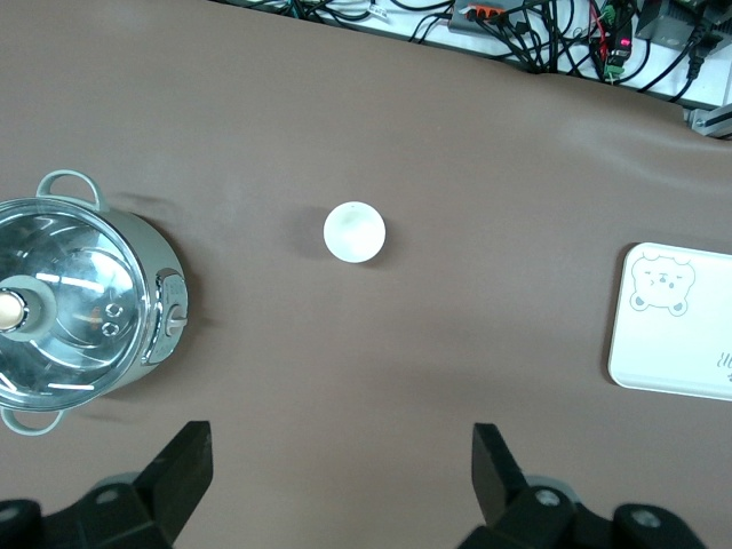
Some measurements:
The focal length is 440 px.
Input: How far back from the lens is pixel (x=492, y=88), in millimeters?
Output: 651 mm or so.
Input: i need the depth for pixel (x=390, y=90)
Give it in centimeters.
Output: Its depth is about 64 cm.
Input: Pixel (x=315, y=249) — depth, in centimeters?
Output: Around 64 cm.
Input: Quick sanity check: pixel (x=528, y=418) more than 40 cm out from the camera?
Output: Yes
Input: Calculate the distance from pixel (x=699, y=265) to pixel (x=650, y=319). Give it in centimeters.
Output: My estimate is 11 cm.
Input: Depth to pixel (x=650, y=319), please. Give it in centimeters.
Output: About 67 cm.
